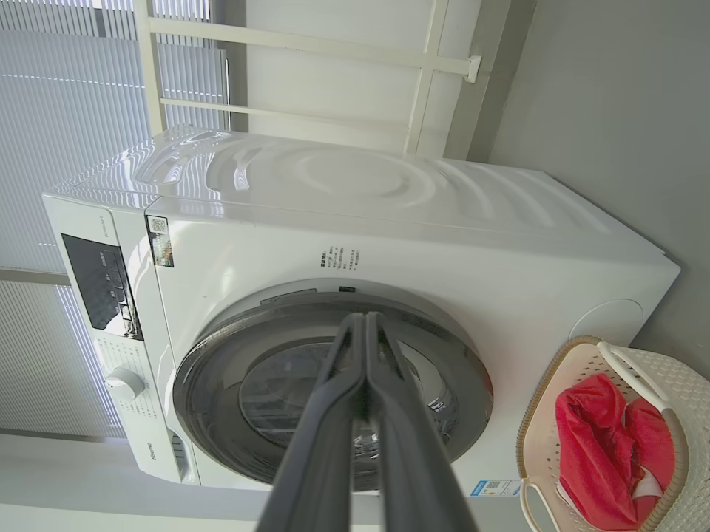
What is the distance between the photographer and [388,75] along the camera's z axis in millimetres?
1295

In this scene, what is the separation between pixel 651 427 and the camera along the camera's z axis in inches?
17.47

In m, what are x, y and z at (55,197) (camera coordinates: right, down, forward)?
(-0.351, -0.080, 0.421)

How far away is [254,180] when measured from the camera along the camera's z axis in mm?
565

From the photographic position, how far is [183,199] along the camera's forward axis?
459mm

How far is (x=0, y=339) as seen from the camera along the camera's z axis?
181.5 cm

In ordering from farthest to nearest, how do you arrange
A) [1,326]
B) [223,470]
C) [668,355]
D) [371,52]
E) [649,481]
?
[1,326] > [371,52] > [223,470] > [668,355] > [649,481]

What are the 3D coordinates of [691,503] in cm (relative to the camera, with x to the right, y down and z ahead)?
(34.2, 24.0, 33.4)

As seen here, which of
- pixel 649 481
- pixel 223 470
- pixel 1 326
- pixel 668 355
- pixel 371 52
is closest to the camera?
pixel 649 481

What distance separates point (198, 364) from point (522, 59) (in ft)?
3.864

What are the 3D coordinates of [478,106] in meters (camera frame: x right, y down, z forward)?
(0.383, -0.497, 1.169)

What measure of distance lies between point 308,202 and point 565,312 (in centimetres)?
39.3

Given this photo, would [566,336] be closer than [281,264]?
No

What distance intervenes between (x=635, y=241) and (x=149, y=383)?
0.778 m

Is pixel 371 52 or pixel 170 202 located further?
pixel 371 52

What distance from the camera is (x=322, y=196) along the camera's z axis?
1.777 feet

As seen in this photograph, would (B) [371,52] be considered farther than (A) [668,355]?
Yes

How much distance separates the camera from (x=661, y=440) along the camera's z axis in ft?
1.404

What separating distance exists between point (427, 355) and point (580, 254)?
239mm

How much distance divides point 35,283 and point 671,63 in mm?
2339

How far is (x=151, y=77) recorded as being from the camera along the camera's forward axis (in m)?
1.146

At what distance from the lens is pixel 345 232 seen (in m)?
0.445

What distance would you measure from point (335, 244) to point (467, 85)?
107.6cm
